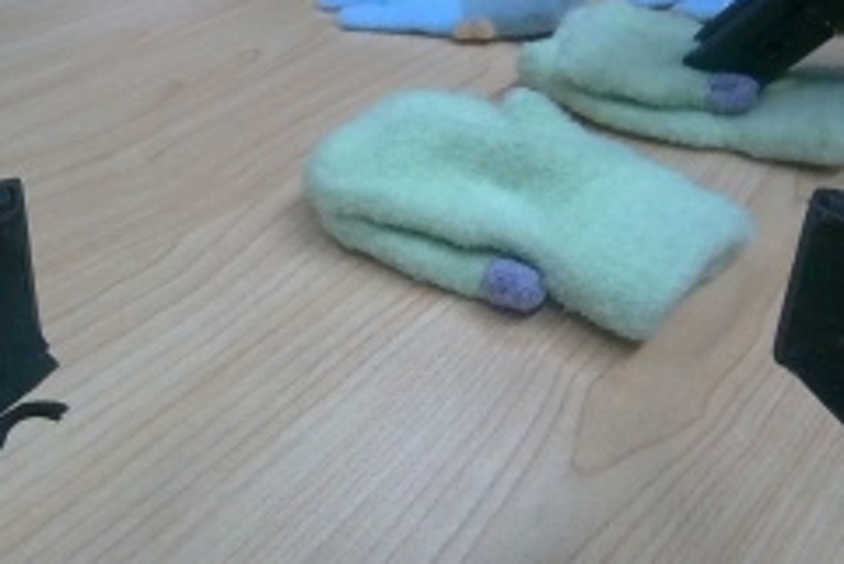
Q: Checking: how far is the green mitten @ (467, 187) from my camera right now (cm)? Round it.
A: Approximately 21 cm.
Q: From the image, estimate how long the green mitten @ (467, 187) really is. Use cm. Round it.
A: Approximately 10 cm.
